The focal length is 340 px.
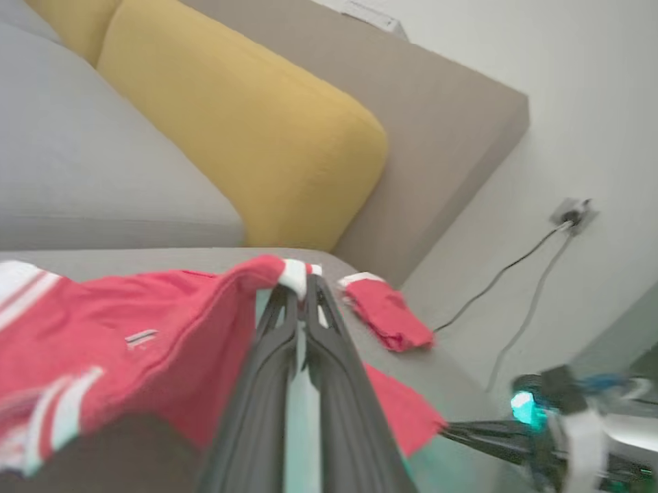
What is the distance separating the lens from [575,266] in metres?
0.935

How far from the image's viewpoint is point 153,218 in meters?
0.536

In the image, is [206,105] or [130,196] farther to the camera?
[206,105]

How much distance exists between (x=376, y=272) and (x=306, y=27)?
81.6 cm

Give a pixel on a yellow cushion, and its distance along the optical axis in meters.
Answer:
[245,137], 0.811 meters

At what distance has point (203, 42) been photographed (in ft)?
3.019

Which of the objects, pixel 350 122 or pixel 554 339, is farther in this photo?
pixel 554 339

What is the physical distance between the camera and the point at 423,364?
22.04 inches

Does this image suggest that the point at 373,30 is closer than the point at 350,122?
No

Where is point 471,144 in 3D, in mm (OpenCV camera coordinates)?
(343, -246, 850)

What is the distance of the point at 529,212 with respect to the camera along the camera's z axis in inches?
39.17

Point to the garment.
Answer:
(149, 343)

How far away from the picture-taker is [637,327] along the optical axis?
0.861 meters

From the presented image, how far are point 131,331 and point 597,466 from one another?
0.402m

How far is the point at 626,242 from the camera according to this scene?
0.878 metres

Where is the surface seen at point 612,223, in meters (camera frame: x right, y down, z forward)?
(0.723, -0.058, 0.896)

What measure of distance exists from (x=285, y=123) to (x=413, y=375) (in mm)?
578

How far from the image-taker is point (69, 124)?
0.571 m

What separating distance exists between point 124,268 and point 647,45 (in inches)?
49.11
